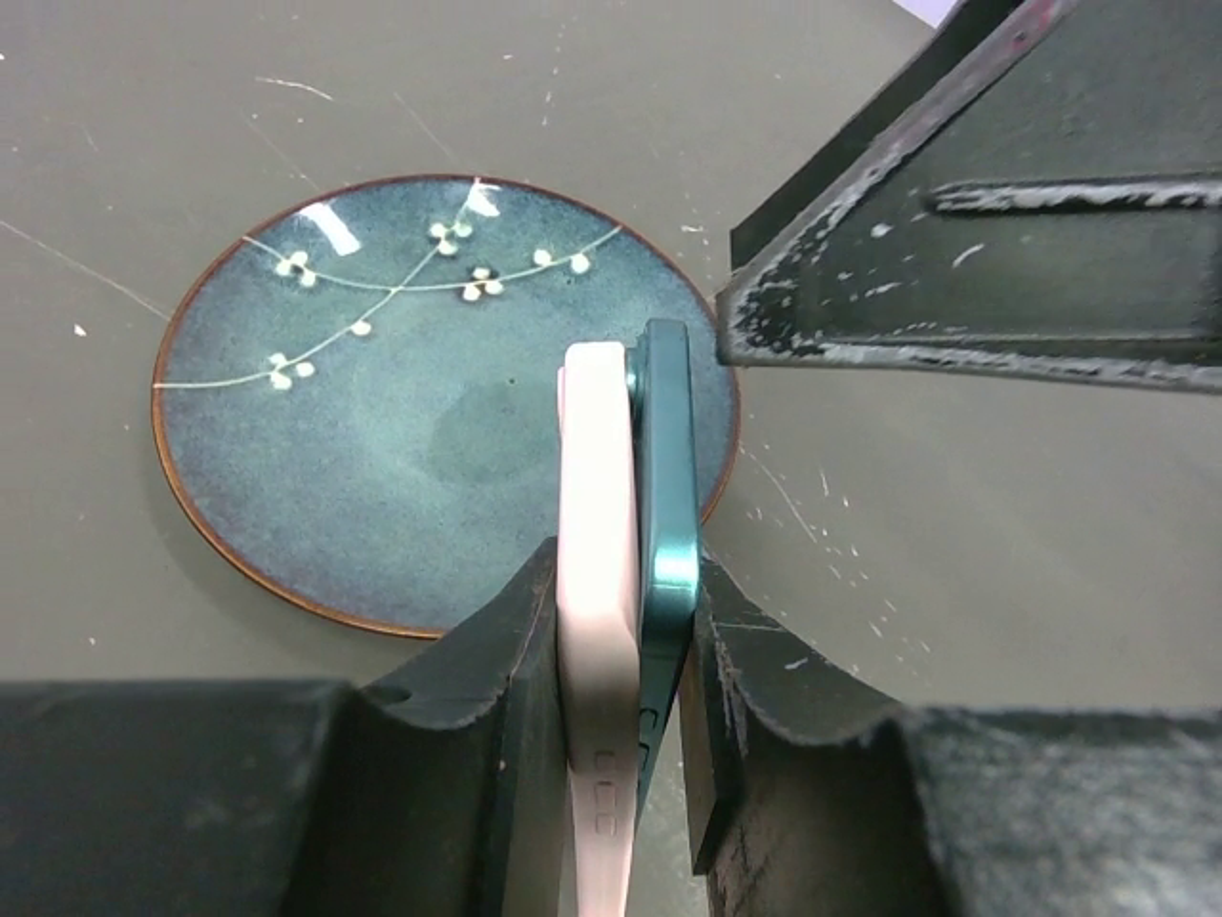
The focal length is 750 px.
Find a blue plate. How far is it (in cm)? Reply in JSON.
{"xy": [382, 440], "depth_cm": 27.5}
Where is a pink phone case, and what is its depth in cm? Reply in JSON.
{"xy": [596, 574], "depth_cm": 10.8}
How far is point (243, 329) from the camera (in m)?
0.278
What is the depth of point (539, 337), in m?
0.313
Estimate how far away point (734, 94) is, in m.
0.456
